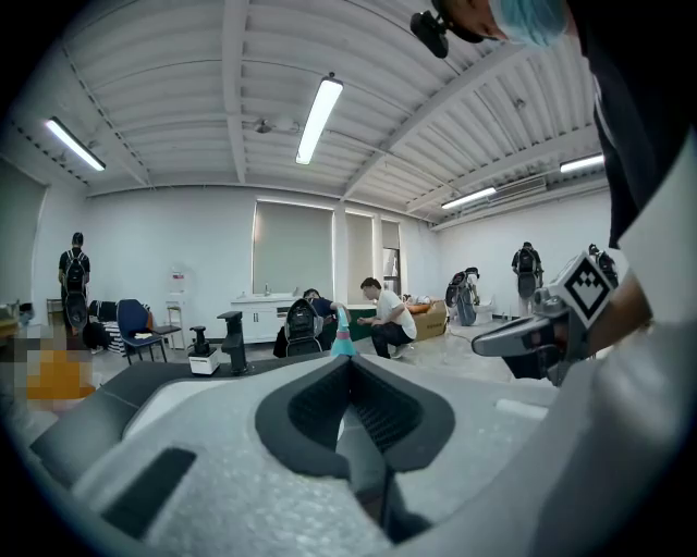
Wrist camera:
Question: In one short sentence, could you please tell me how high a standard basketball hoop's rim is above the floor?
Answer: A standard basketball rim is 10 feet, or about 3.05 metres, above the floor.

Question: Please compare the spot at (337, 185) and the spot at (460, 219) and say which is nearer to the camera.
Answer: The spot at (337, 185).

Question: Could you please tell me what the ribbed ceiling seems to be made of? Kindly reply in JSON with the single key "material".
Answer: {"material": "metal"}

Question: Depth reading at the spot at (278, 255)? Measure in centimeters.
Answer: Around 293 centimeters.

Question: From where the camera is, is the spot near (343, 332) the more distant one compared to the spot at (402, 332)?
Answer: No.

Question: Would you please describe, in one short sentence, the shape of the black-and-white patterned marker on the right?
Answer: The marker is square and tilted so that it looks like a diamond.

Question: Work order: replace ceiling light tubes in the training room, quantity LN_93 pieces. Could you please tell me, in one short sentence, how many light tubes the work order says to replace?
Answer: The work order says to replace LN_93 pieces.

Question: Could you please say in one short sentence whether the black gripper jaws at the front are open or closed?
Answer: The gripper appears closed, with the tips of its jaws together.

